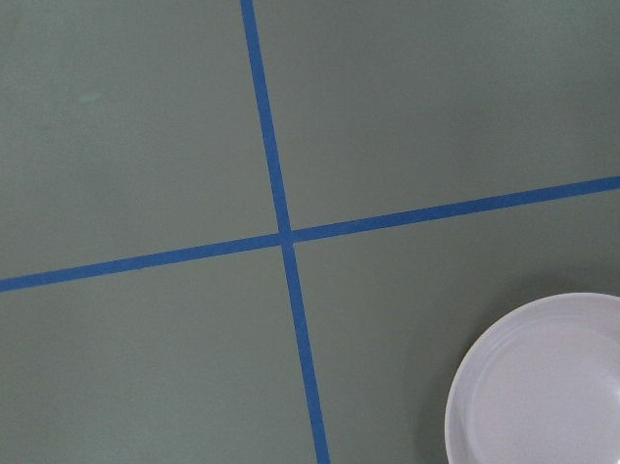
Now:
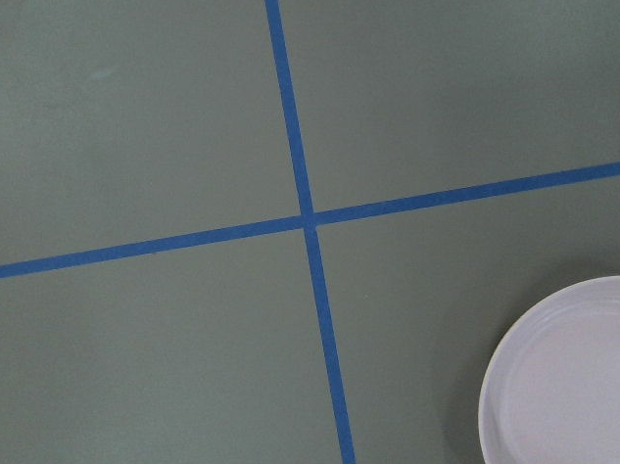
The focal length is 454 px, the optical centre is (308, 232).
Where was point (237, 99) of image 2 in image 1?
[218, 121]
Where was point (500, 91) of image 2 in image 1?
[471, 113]
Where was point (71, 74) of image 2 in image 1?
[60, 98]
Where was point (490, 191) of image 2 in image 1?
[460, 210]
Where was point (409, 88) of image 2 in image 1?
[383, 110]
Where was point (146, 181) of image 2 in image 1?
[132, 200]
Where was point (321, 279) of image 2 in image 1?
[299, 294]
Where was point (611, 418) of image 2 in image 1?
[575, 428]
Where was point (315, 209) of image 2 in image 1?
[292, 227]
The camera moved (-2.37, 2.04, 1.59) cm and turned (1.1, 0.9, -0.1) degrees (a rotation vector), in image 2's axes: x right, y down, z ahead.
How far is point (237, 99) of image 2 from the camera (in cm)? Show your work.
In image 1: (218, 121)
Lens distortion: small
Corrected for the turn = (218, 121) rotated by (-1.1, -0.9, 0.1) degrees = (211, 130)
Parallax in y = 130 − 99 = 31 px
Pixels from centre = 130 − 232 = -102 px
Depth = (focal length × move down − pixels from centre × move ahead) / parallax = (454 × 2.04 − (-102) × 1.59) / 31 = (926.16 − (-162.18)) / 31 = 1088.34 / 31 = 35.1 cm
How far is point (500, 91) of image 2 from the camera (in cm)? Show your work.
In image 1: (471, 113)
Lens distortion: small
Corrected for the turn = (471, 113) rotated by (-1.1, -0.9, 0.1) degrees = (462, 123)
Parallax in x = 462 − 500 = -38 px
Pixels from centre = 462 − 308 = 154 px
Depth = (focal length × move right − pixels from centre × move ahead) / parallax = (454 × (-2.37) − 154 × 1.59) / (-38) = (-1075.98 − 244.86) / (-38) = -1320.84 / (-38) = 34.8 cm
